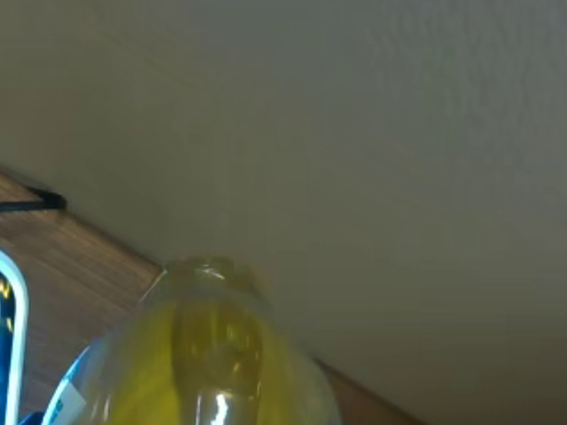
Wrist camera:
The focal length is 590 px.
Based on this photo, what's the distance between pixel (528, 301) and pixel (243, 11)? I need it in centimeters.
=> Approx. 29.5 cm
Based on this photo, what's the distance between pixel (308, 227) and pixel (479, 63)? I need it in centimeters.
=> Approx. 13.6 cm
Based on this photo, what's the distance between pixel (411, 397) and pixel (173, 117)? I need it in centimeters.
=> Approx. 41.3 cm
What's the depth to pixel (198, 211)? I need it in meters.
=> Approx. 0.338 m
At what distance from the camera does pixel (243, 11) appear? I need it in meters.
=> Approx. 0.229 m
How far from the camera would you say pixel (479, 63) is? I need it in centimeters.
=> Approx. 25.3 cm
